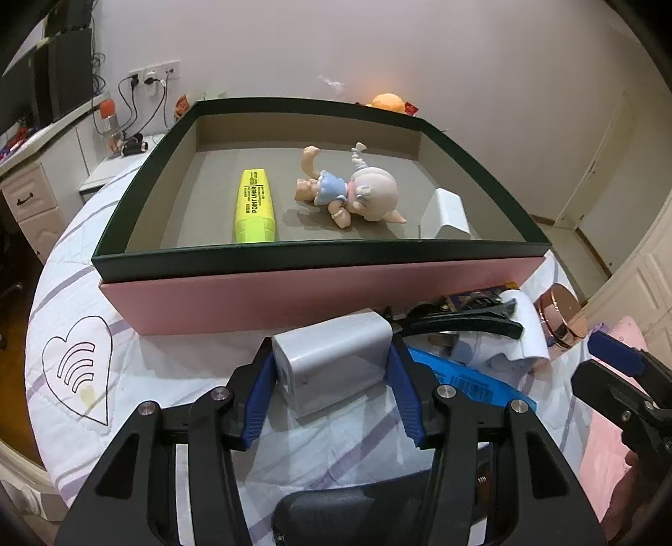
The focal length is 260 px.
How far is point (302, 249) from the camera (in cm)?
9.6
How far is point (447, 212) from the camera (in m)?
0.160
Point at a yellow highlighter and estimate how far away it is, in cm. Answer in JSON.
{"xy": [254, 206], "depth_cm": 16.4}
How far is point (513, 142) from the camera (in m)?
1.263
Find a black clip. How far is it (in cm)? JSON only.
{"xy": [462, 324], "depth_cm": 11.6}
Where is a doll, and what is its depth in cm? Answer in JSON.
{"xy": [353, 193], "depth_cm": 17.2}
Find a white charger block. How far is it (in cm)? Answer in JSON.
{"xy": [336, 370], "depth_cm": 9.8}
